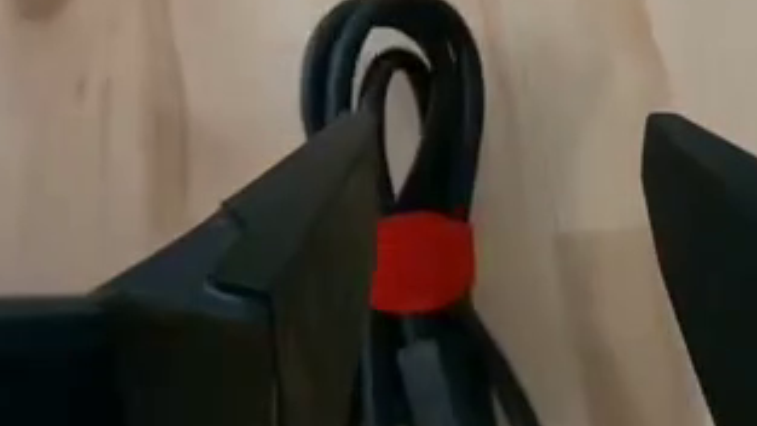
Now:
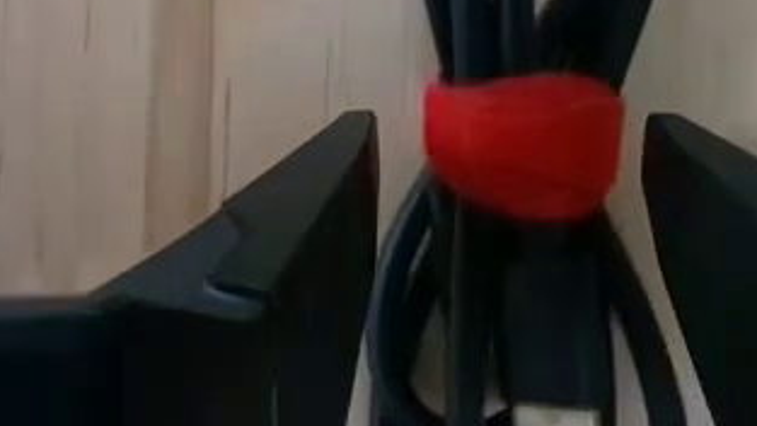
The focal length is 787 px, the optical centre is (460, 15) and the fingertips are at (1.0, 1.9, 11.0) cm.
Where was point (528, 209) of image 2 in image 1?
[405, 307]
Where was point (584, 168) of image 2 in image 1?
[443, 274]
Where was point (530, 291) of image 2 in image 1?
[418, 365]
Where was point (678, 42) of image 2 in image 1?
[519, 176]
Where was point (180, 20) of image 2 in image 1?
[165, 216]
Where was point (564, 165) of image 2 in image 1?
[428, 274]
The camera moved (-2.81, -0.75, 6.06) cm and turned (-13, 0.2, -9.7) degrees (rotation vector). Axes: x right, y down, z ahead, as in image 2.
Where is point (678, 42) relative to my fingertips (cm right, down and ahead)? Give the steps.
Match in image 1: (519, 176)
Lens distortion: small
Without the rotation = (519, 176) rotated by (13, -0.2, 9.7) degrees = (503, 3)
Shift in x = 503 - 678 = -175 px
Pixels from centre = 503 - 460 = 43 px
Depth = (focal length * move right - pixels from centre * move ahead) / shift = (787 * (-2.81) - 43 * 6.06) / (-175) = (-2211.47 - 260.58) / (-175) = -2472.05 / (-175) = 14.1 cm
Right of the camera = (x - centre x) * depth / focal length = (678 - 460) * 14.1 / 787 = 3.9 cm
Down from the camera = (y - centre y) * depth / focal length = (42 - 15) * 14.1 / 787 = 0.5 cm
From the fingertips = (right, down, depth) - fingertips = (3.9, 0.5, 14.1) - (1.0, 1.9, 11.0) = (2.9, -1.4, 3.1) cm
Would the fingertips close on that exact spot? no
